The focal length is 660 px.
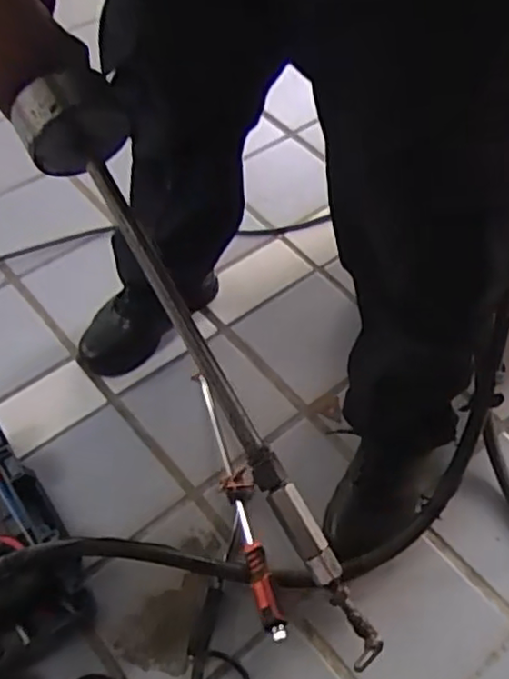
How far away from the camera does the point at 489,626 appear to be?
0.816m

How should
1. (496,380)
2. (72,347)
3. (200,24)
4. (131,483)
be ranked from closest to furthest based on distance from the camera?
(200,24), (496,380), (131,483), (72,347)

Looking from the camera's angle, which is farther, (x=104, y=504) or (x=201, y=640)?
(x=104, y=504)

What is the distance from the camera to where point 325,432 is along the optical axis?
995mm

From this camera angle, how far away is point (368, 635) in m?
0.500

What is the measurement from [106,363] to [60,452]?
152mm

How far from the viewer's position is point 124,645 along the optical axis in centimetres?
82.3

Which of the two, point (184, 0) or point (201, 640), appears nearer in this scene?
point (184, 0)

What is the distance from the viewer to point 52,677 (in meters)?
0.793

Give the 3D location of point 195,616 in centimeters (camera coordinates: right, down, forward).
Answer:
(-7.7, 36.5, 84.9)

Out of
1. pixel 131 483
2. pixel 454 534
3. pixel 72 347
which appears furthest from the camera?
pixel 72 347

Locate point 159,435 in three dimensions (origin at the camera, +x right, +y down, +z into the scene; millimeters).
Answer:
(-146, 150, 1021)

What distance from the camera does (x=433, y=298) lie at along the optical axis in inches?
24.20

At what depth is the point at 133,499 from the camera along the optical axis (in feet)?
3.138

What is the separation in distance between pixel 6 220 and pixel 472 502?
3.230 feet

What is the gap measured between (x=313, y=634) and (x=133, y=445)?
39.3 cm

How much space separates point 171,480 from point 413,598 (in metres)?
0.383

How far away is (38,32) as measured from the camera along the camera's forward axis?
53.8cm

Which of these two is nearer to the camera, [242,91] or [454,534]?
[242,91]

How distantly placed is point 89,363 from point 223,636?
0.470 meters

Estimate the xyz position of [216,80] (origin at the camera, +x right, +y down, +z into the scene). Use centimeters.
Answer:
(-3.7, -26.0, 68.8)

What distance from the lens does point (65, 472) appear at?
0.983m

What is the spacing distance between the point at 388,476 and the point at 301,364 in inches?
15.89
